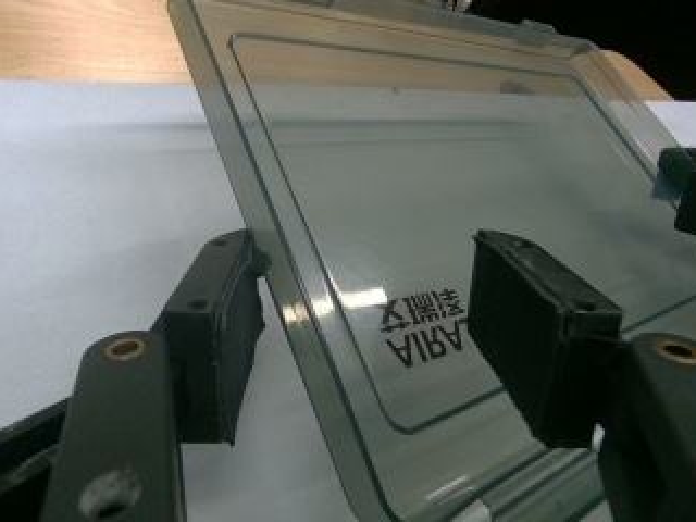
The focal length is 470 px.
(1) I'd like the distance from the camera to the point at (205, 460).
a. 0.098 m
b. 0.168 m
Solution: a
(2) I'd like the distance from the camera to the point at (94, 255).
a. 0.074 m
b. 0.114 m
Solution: b
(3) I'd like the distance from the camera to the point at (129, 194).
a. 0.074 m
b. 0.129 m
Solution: b
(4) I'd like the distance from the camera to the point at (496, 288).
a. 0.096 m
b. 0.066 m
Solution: a
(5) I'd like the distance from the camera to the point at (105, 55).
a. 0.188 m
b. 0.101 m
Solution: a
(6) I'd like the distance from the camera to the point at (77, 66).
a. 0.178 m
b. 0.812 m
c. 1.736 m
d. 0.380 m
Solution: a
